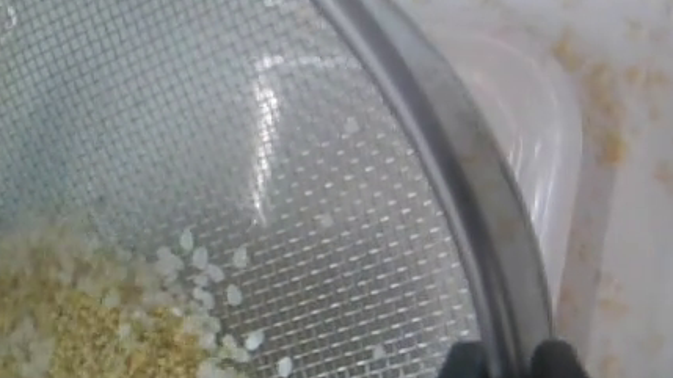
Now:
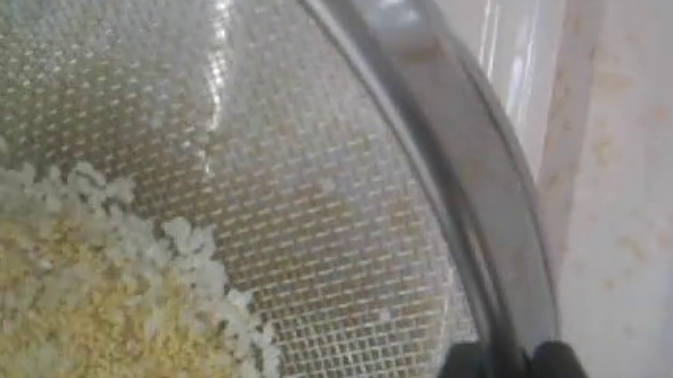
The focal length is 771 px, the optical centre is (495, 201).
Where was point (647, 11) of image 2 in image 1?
[650, 247]
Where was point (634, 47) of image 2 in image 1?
[638, 279]
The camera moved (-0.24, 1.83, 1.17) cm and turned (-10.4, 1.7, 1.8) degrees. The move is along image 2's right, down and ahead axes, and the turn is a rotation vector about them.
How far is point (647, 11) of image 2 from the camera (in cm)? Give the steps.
In image 1: (650, 247)
Lens distortion: small
Without the rotation = (650, 247) rotated by (10.4, -1.7, -1.8) degrees = (626, 102)
Disparity in y = 102 - 11 = 91 px
Pixels from centre = 102 - 201 = -99 px
Depth = (focal length · move down - pixels from centre · move ahead) / disparity = (771 · 1.83 - (-99) · 1.17) / 91 = (1410.93 - (-115.83)) / 91 = 1526.76 / 91 = 16.8 cm
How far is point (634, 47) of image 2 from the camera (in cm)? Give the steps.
In image 1: (638, 279)
Lens distortion: small
Without the rotation = (638, 279) rotated by (10.4, -1.7, -1.8) degrees = (614, 134)
Disparity in y = 134 - 47 = 87 px
Pixels from centre = 134 - 201 = -67 px
Depth = (focal length · move down - pixels from centre · move ahead) / disparity = (771 · 1.83 - (-67) · 1.17) / 87 = (1410.93 - (-78.39)) / 87 = 1489.32 / 87 = 17.1 cm
